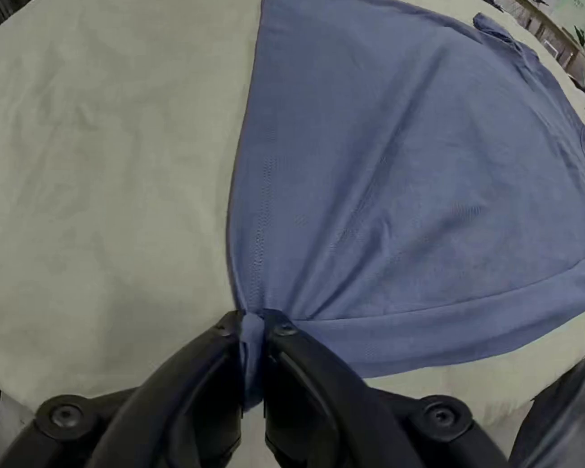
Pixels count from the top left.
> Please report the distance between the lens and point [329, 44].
21.1 centimeters
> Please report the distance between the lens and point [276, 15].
21.4 centimeters
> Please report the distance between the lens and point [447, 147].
17.9 centimeters
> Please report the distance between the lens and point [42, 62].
14.6 centimeters
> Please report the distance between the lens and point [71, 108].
13.9 centimeters
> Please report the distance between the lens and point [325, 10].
23.3 centimeters
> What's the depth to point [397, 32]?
23.8 centimeters
